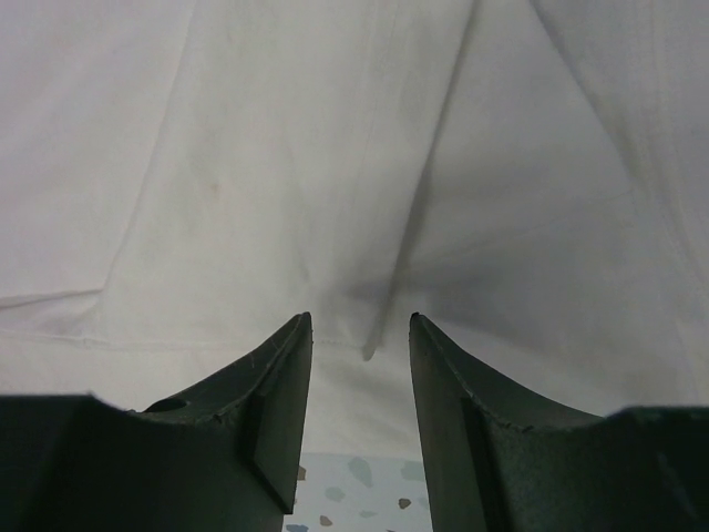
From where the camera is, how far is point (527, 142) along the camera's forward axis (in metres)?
0.126

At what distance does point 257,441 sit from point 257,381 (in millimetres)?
14

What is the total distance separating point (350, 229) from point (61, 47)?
0.447ft

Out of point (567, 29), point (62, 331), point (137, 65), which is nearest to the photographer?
point (567, 29)

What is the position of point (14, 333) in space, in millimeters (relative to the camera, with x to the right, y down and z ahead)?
(-238, 41, 294)

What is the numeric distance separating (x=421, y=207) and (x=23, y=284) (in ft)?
0.836

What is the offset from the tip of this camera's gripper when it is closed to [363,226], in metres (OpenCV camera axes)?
(0.002, -0.035, 0.009)

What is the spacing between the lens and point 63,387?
306 mm

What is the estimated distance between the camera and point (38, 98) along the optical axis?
18.7 cm

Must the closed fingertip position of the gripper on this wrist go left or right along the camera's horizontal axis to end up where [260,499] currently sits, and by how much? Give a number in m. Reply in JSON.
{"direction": "left", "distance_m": 0.018}

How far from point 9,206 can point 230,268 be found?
0.141 meters

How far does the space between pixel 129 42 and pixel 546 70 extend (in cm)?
14.5

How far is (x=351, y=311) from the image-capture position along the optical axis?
0.588 feet

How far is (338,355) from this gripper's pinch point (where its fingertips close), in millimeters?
49

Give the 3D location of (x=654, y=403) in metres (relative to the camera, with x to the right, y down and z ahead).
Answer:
(0.100, 0.045, 0.149)

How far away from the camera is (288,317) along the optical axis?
0.194 m

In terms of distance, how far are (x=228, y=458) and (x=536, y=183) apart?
0.370 ft

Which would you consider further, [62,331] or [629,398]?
[62,331]

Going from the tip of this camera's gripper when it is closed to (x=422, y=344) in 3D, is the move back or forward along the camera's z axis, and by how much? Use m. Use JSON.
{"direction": "back", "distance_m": 0.030}

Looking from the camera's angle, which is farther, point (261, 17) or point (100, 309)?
point (100, 309)

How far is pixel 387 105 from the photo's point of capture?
136mm

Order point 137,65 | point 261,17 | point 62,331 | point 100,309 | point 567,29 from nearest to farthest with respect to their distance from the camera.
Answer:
1. point 567,29
2. point 261,17
3. point 137,65
4. point 100,309
5. point 62,331

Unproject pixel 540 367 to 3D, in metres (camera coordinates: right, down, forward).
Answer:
(0.065, 0.035, 0.160)

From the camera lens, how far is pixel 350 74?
0.135m

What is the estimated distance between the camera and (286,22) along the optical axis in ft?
0.443

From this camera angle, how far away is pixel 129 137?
7.06 inches

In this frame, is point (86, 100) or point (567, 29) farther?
point (86, 100)
